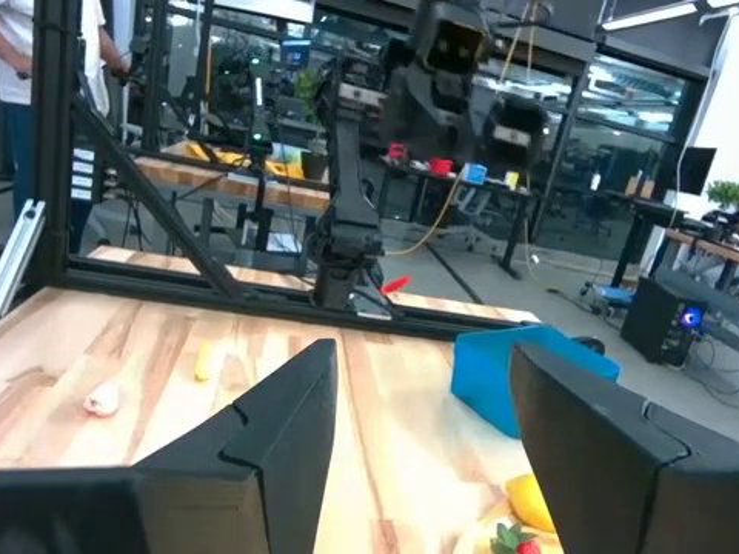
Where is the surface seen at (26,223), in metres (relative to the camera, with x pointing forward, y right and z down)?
(0.580, -0.391, -0.061)

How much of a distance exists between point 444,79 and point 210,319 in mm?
408

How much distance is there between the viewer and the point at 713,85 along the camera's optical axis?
4523mm

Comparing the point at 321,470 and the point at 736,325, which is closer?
the point at 321,470

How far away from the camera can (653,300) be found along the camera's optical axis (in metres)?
3.434

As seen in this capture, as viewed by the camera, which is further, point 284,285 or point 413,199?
point 413,199

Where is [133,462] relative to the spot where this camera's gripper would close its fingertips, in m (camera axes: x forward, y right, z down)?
(0.273, -0.193, 0.122)

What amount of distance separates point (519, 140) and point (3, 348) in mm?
518

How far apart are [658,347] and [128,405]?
365.6 cm

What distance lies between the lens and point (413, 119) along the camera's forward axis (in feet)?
1.301

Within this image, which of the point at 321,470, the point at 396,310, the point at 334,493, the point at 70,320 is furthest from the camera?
the point at 396,310

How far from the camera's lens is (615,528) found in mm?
67

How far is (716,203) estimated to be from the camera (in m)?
3.391

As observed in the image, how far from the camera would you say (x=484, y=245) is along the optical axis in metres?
5.106

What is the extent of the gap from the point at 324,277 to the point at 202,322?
0.550 feet

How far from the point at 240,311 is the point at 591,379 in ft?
2.070

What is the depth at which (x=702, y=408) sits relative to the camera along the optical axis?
2.806 metres

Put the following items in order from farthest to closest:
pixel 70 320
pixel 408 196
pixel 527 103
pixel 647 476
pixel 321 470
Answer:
pixel 408 196
pixel 70 320
pixel 527 103
pixel 321 470
pixel 647 476

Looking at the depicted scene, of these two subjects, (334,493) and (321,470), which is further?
(334,493)

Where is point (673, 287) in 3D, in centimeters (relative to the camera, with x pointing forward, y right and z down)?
(347.2, 217.3, 7.2)

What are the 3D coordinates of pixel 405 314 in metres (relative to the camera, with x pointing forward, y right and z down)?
(0.759, 0.055, 0.057)

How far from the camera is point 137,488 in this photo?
0.113ft

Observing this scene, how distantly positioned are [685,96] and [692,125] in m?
0.288

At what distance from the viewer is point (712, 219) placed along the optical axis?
325.0cm

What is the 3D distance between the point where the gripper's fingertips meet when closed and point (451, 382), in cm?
49.6

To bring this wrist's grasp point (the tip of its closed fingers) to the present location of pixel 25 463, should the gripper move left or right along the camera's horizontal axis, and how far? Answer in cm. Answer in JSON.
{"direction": "left", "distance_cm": 25.7}

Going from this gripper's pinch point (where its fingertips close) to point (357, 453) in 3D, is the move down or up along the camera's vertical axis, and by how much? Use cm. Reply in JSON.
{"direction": "down", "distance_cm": 13.9}
